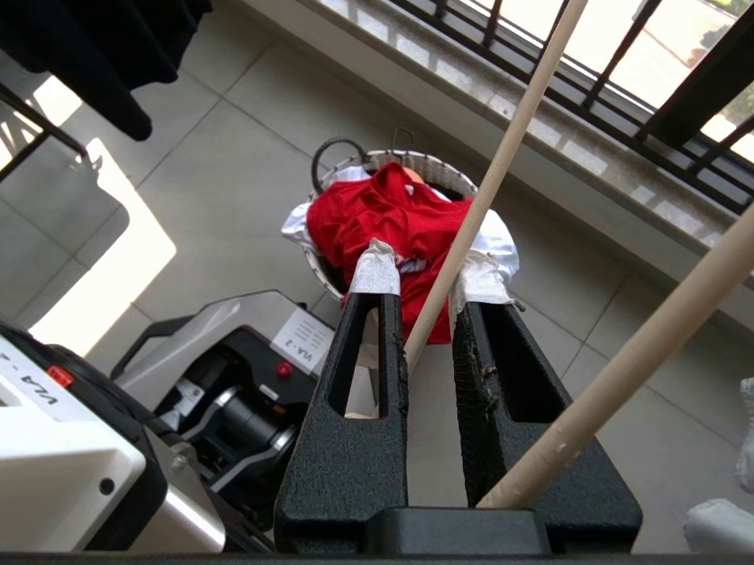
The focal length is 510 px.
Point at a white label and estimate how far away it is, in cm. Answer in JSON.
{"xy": [303, 339], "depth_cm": 102.3}
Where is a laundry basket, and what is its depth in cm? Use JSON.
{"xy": [436, 172], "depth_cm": 102.8}
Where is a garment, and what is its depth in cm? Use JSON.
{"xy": [366, 209], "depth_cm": 95.7}
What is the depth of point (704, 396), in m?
1.195
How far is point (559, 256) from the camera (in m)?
1.293
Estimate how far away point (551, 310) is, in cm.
126.8
